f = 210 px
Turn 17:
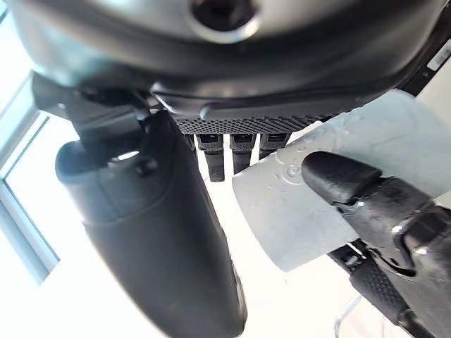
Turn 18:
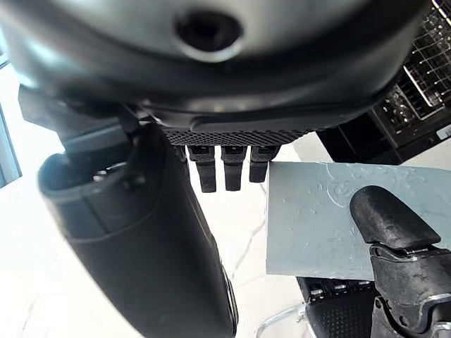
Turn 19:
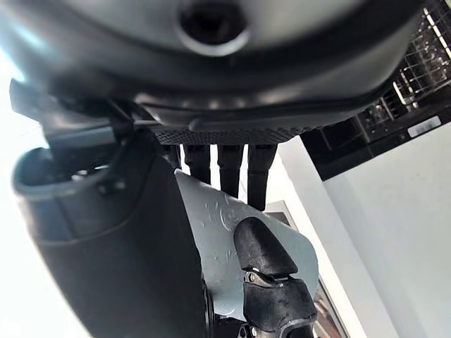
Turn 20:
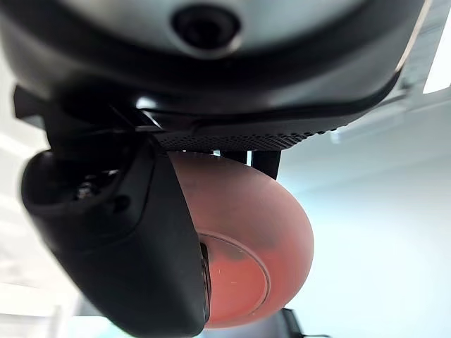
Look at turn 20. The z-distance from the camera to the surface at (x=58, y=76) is 44 mm.
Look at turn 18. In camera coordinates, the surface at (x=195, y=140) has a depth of 91 mm.
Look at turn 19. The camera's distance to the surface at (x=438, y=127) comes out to 346 mm.
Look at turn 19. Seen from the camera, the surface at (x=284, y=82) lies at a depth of 49 mm.
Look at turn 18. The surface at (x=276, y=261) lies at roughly 134 mm from the camera.
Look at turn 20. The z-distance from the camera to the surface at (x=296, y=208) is 134 mm.
